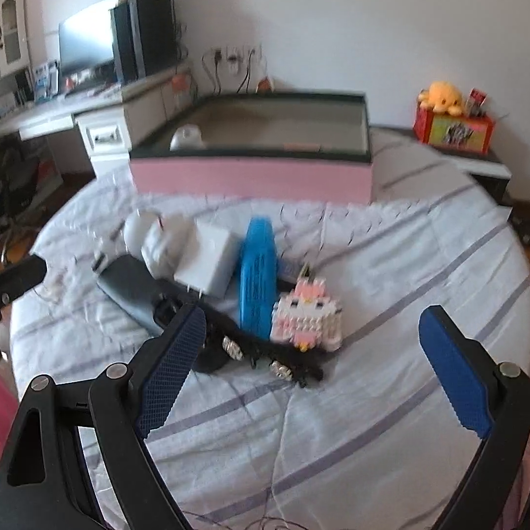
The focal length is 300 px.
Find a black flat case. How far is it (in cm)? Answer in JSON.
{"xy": [135, 290], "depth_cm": 20.0}
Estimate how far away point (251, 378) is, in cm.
16.3
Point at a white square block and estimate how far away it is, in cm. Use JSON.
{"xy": [213, 257], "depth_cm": 20.8}
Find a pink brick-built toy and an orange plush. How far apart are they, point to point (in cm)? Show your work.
Pink brick-built toy: pixel (309, 314), depth ≈ 17.5 cm
Orange plush: pixel (444, 95), depth ≈ 103.3 cm
Offset in the image plane ≈ 78.4 cm
Depth offset = 103.3 - 17.5 = 85.8 cm
Straight-line distance = √(offset in the image plane² + depth offset²) = √(78.4² + 85.8²) = 116.2 cm
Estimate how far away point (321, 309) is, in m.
0.178
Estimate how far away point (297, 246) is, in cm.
25.5
